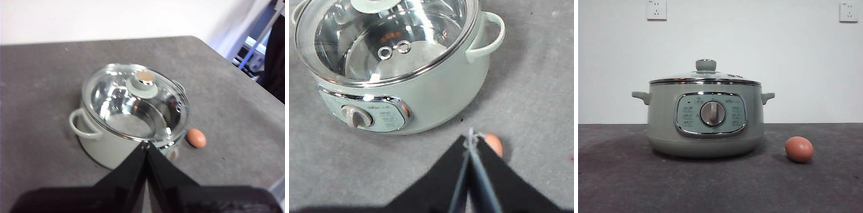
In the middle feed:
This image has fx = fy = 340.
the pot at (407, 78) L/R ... Left.
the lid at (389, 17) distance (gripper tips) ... 42.1 cm.
